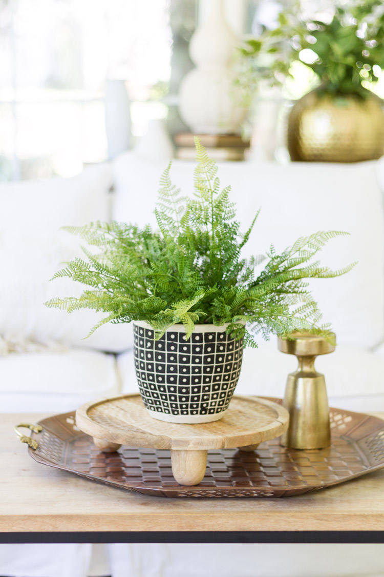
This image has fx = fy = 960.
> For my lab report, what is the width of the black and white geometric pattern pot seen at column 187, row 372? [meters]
0.14
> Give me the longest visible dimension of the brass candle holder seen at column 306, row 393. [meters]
0.18
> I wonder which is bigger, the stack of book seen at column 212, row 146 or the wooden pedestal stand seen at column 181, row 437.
wooden pedestal stand
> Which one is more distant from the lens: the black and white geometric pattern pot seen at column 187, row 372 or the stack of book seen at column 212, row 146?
stack of book
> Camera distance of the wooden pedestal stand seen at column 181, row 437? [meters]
1.29
